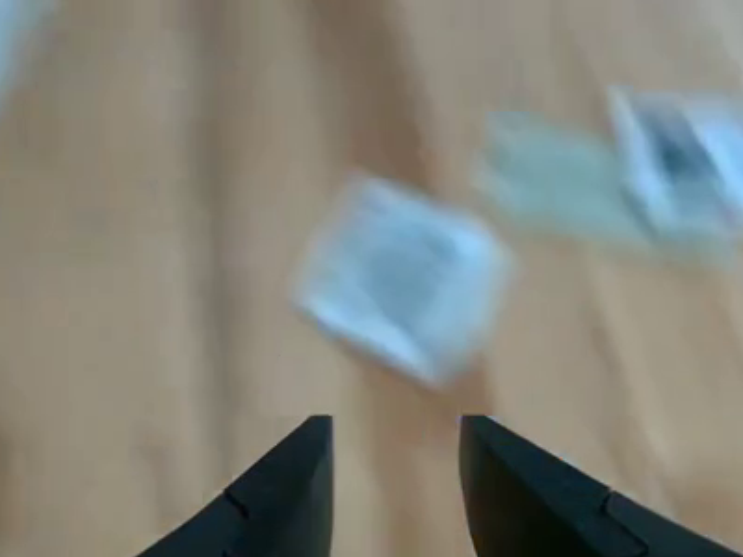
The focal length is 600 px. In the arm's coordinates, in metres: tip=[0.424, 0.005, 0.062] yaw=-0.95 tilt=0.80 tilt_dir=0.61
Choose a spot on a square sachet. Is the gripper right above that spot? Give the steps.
Square sachet: pixel (404, 279)
Where the gripper would land: (380, 504)
Error right in the picture ≈ 0.009 m
Error up in the picture ≈ 0.072 m
Picture right, in the arm's axes = (cos(yaw), sin(yaw)) = (cos(-0.95), sin(-0.95)) = (0.582, -0.813)
Picture up, in the arm's axes = (-sin(yaw), cos(yaw)) = (0.813, 0.582)
Move = error right × picture right + error up × picture up = 0.009 × (0.582, -0.813) + 0.072 × (0.813, 0.582) = (0.064, 0.035) m
Target = tip + move = (0.424, 0.005) + (0.064, 0.035) = (0.488, 0.040) m
Distance to move = √(0.064² + 0.035²) = 0.073 m
Lined up (within 0.02 m)? 0.073 ≥ 0.02, so no
